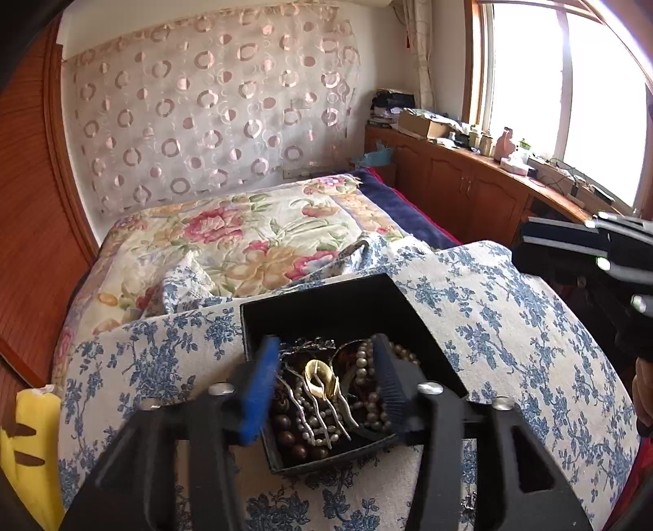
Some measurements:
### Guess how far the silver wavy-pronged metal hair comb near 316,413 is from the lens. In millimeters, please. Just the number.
159

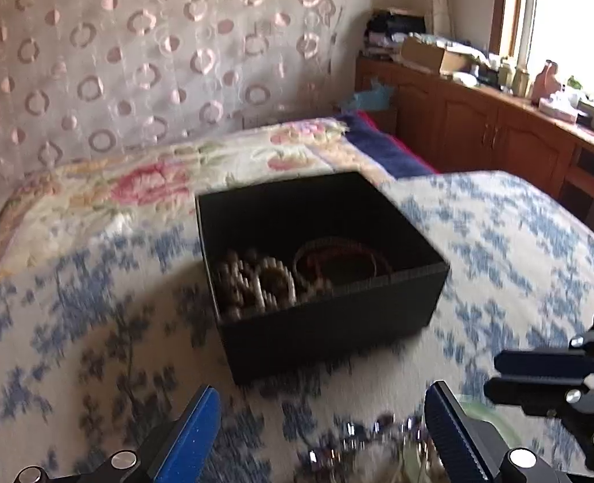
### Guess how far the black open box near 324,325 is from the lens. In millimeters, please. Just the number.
174

